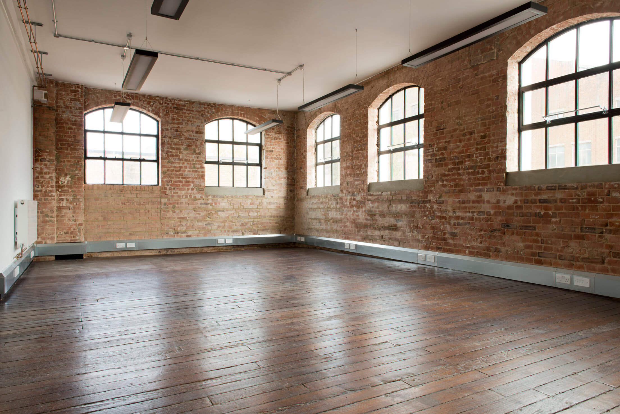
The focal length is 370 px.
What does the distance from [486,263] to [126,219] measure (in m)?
8.01

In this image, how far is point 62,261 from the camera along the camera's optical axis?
26.3 feet

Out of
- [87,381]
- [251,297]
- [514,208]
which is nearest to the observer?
[87,381]

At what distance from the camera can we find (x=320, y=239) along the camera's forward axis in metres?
10.0

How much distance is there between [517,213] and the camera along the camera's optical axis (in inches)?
218

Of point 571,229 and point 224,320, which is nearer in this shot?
point 224,320

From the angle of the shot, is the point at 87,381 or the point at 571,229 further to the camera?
the point at 571,229

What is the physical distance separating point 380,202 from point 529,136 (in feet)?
10.4

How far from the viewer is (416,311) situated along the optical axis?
402 cm

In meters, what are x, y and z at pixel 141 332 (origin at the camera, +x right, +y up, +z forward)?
(-1.54, -1.14, 3.42)

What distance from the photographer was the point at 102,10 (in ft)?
17.7

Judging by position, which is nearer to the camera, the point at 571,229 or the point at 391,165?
the point at 571,229

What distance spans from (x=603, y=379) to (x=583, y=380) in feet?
0.43

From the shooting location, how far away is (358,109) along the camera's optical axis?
28.9 ft

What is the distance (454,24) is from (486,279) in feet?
13.0

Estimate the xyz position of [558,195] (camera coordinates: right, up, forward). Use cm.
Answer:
(336, 16, 505)

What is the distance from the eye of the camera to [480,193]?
607 cm

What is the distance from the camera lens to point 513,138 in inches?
227

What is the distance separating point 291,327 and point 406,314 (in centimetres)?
123

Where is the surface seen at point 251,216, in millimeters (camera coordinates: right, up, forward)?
(-1683, -262, 10781)

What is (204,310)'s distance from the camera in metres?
4.12

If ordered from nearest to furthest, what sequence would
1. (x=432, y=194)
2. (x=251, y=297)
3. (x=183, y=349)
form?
1. (x=183, y=349)
2. (x=251, y=297)
3. (x=432, y=194)

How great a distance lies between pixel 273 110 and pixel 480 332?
9.13 m
